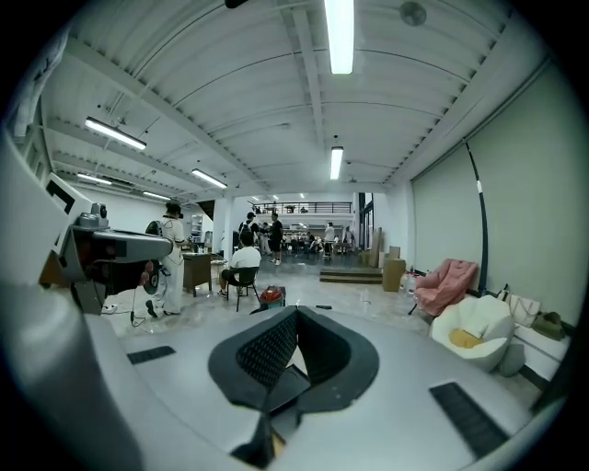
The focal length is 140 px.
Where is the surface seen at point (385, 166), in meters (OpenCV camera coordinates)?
(2.106, -1.660, 2.788)

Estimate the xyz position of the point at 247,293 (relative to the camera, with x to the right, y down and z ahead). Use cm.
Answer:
(-93.0, 107.8, 242.3)

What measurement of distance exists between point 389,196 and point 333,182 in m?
1.691

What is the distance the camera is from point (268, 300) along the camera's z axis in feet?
5.132

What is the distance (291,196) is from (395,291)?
443.4cm

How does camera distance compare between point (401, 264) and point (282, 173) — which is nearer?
point (401, 264)

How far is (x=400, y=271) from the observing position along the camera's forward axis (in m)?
2.543

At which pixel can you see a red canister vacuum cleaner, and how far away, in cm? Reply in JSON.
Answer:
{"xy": [272, 295], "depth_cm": 161.0}

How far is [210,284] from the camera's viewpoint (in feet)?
7.850

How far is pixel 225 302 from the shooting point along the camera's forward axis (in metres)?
2.046

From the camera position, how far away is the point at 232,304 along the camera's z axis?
1.977 meters

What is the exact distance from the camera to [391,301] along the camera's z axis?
7.015 feet

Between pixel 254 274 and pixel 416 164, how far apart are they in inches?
142.99

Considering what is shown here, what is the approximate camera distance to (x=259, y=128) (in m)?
1.886

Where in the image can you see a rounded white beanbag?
(473,339)

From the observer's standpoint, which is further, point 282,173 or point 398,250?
point 282,173

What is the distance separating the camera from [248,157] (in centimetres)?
274.1

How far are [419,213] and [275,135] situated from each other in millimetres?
3287
